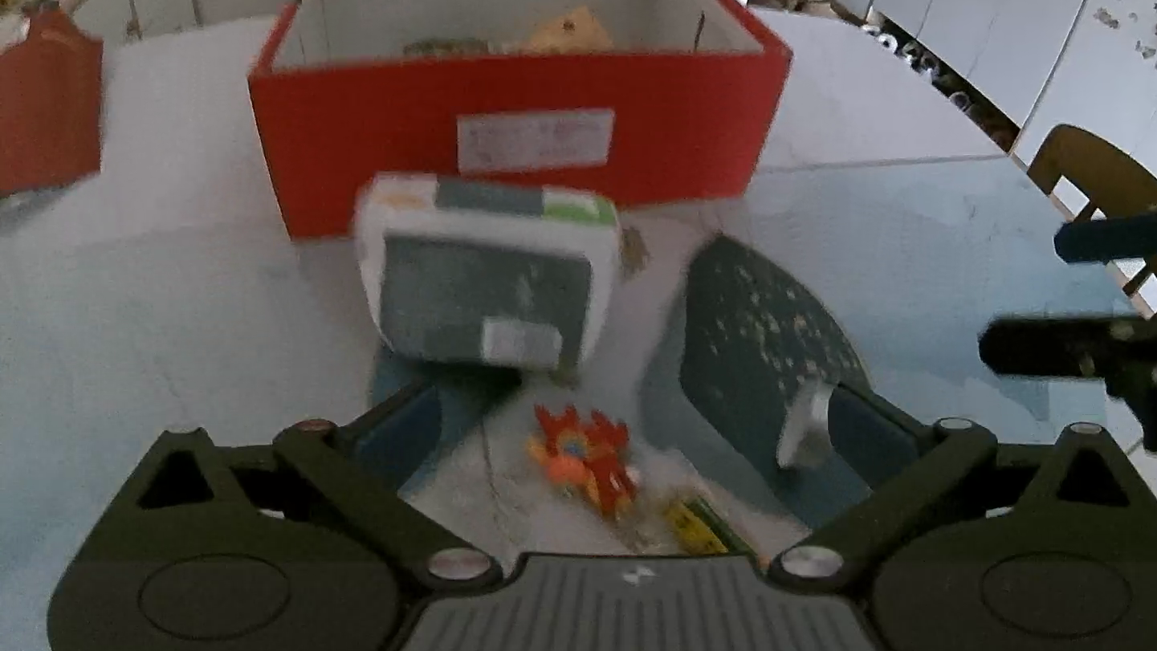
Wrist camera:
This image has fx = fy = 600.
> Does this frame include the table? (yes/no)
yes
